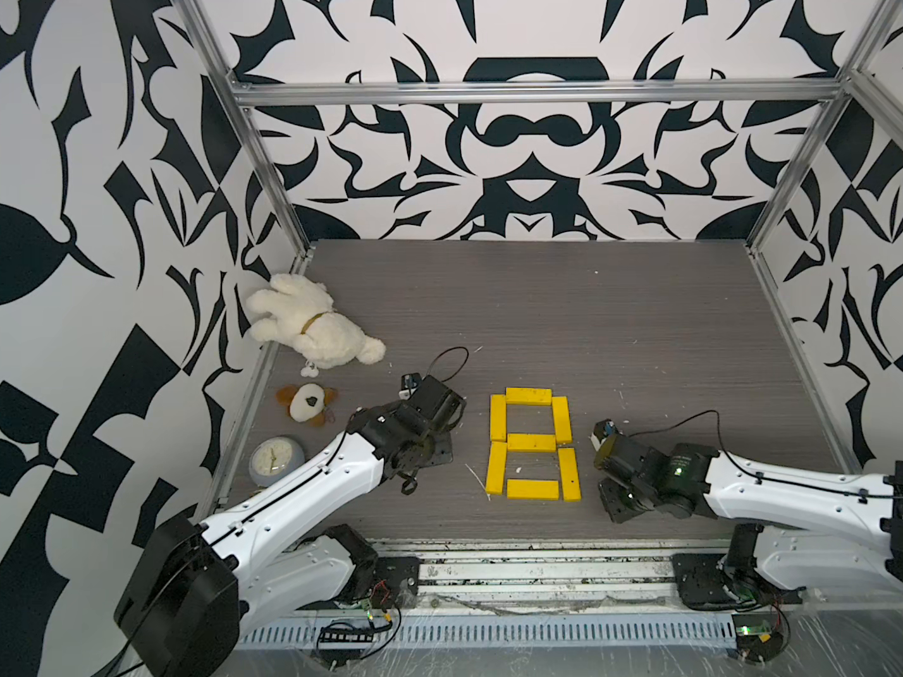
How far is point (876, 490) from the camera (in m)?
0.466
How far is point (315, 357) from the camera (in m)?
0.932
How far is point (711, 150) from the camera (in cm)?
108.1
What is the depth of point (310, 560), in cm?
58.8
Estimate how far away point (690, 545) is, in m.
0.815
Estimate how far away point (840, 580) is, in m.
0.549
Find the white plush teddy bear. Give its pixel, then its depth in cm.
(296, 310), 96.9 cm
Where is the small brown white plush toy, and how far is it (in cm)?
(307, 403), 91.9 cm
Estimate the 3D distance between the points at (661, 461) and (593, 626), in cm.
29.3
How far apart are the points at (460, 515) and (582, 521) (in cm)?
21.0
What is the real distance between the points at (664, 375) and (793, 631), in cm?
44.8
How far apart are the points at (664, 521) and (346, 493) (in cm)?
56.1
